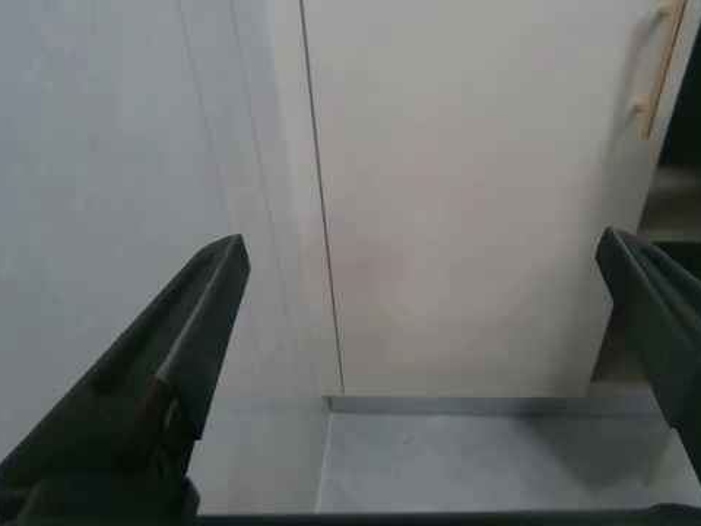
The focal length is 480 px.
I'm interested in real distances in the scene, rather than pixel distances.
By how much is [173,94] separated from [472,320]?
1.679 feet

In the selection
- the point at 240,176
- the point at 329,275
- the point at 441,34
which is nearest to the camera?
the point at 240,176

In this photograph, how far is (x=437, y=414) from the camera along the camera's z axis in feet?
2.711

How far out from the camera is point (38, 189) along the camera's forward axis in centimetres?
17.9

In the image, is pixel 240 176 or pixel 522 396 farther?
pixel 522 396

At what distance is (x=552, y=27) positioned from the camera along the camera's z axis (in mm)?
450

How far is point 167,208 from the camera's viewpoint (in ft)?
0.862

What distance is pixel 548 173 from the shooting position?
53.5 cm

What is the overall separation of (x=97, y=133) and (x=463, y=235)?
457mm

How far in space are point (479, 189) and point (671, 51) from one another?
0.230 metres

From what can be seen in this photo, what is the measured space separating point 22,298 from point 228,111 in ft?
0.697

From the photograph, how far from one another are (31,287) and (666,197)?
630mm

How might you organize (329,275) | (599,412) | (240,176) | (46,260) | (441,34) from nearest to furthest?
(46,260)
(240,176)
(441,34)
(329,275)
(599,412)

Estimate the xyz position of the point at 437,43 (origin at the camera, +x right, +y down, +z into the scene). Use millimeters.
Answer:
(87, -218, 467)

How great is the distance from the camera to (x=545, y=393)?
733 millimetres

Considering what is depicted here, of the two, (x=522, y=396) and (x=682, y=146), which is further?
(x=522, y=396)

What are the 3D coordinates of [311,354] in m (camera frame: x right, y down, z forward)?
(-0.054, 0.130, 0.685)

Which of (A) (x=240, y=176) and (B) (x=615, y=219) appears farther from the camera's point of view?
(B) (x=615, y=219)

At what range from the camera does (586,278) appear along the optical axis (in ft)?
1.993

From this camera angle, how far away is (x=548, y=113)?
0.498 metres

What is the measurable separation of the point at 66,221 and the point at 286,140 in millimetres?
369

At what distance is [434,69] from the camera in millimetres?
484

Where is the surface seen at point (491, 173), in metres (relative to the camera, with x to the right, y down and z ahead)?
(0.164, -0.104, 0.542)
